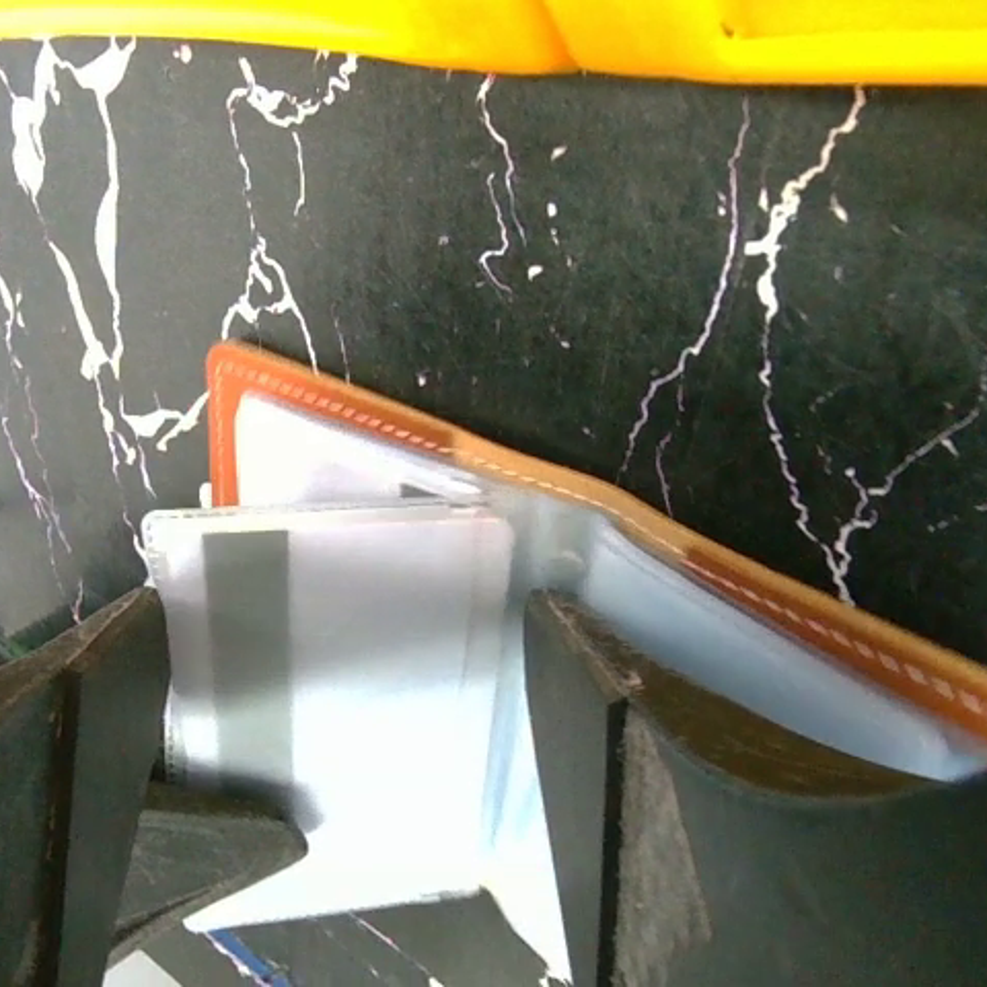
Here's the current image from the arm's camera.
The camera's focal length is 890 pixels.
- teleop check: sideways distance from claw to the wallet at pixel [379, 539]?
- Right 6 millimetres.
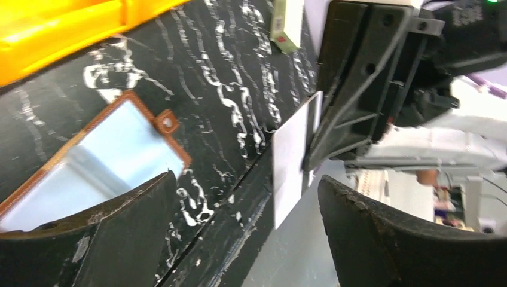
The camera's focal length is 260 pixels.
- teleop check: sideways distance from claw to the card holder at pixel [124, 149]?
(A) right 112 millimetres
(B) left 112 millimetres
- (B)
